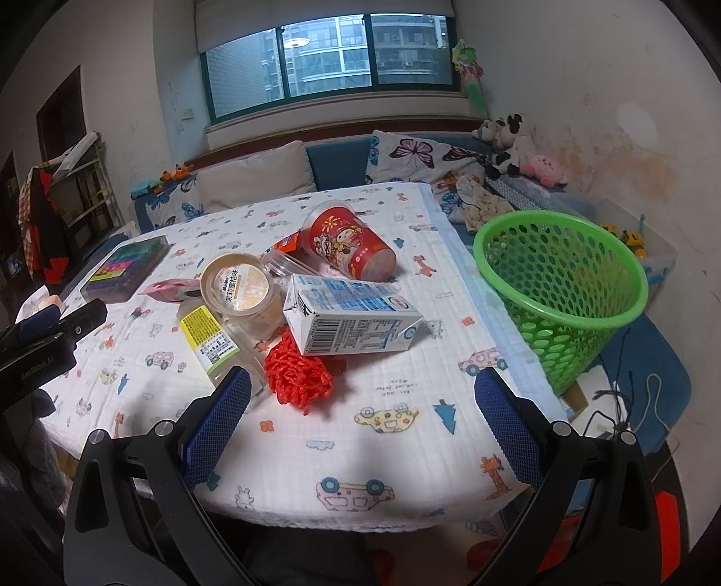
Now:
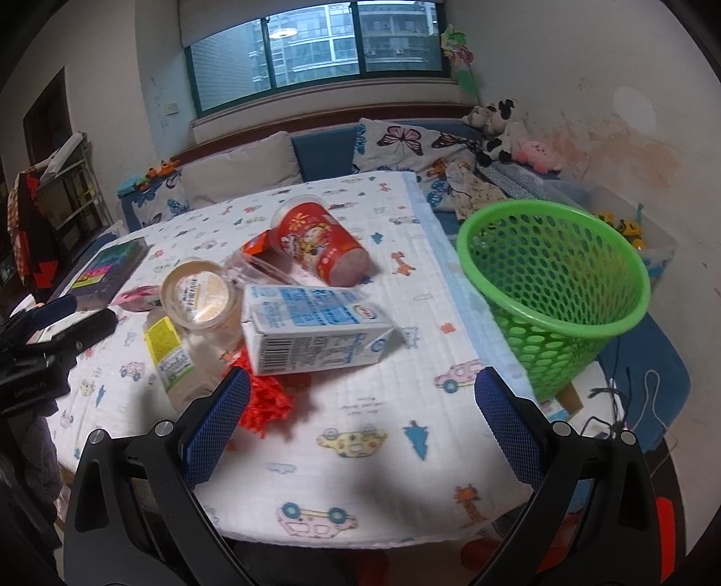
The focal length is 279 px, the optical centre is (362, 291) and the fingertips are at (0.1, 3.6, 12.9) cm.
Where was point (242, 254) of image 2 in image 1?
[276, 251]
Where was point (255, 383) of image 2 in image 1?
[301, 363]
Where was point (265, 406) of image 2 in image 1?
[310, 384]
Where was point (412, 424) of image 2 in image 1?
[441, 402]
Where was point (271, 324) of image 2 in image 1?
[321, 307]
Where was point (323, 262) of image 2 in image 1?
[356, 260]
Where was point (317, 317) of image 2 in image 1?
[360, 304]
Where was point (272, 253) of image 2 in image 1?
[302, 253]
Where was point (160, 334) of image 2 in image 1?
[198, 321]
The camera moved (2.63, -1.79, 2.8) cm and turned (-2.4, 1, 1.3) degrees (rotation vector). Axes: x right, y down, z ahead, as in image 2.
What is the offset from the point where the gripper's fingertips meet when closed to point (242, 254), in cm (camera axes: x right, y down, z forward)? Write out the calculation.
Match in image 1: (276, 251)
Lens distortion: too large to triangulate
Estimated depth: about 27.3 cm
Right of the camera: about -12.7 cm
Down from the camera: about -3.9 cm
From the fingertips = (right, down, depth) - fingertips = (-12.7, -3.9, 27.3) - (0.1, 3.6, 12.9) = (-12.8, -7.5, 14.4) cm
Between the fingers? no
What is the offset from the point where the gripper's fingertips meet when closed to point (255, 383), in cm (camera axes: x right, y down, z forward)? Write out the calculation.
Match in image 1: (301, 363)
Lens distortion: too large to triangulate
Estimated depth: about 17.8 cm
Right of the camera: about -7.5 cm
Down from the camera: about 6.5 cm
From the fingertips = (right, down, depth) - fingertips = (-7.5, 6.5, 17.8) - (0.1, 3.6, 12.9) = (-7.6, 2.9, 4.9) cm
Between the fingers? no
